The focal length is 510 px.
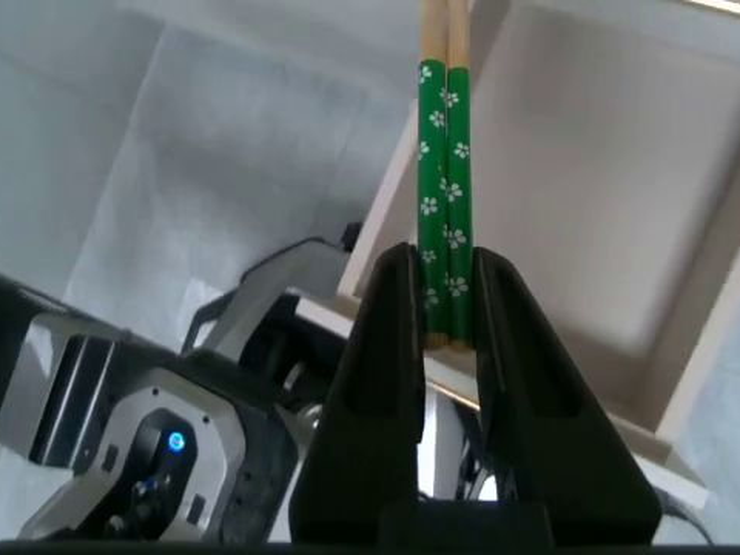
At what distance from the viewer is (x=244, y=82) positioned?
116.5 cm

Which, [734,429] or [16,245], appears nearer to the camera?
[734,429]

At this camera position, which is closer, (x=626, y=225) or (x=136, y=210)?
(x=626, y=225)

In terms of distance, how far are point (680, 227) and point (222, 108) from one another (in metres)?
0.996

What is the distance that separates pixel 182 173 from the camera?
4.058 feet

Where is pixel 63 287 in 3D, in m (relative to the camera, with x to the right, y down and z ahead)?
(-0.781, 0.026, 1.348)

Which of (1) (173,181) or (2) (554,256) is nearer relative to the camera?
(2) (554,256)

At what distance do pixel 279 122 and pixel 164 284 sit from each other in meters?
0.495

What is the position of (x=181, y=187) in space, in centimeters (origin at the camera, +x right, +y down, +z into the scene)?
(-44.9, -21.5, 124.2)

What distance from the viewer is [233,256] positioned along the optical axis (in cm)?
120.1

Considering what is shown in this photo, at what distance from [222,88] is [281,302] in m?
0.588

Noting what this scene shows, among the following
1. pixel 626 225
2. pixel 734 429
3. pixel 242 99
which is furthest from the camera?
pixel 242 99

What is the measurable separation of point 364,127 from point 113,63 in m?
0.583

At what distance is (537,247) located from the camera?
0.619 metres

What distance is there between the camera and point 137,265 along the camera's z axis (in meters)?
1.307

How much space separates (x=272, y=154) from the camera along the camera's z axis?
1153 mm

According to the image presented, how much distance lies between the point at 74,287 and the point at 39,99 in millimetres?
511

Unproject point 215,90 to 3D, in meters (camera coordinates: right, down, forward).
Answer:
(-0.356, -0.433, 1.193)

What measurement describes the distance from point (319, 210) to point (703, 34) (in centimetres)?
85.5

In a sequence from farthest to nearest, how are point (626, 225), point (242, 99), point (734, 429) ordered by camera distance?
point (242, 99)
point (734, 429)
point (626, 225)

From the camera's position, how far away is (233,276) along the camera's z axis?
1208 millimetres

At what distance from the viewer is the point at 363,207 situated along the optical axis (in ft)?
3.549

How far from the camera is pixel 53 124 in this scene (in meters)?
1.121
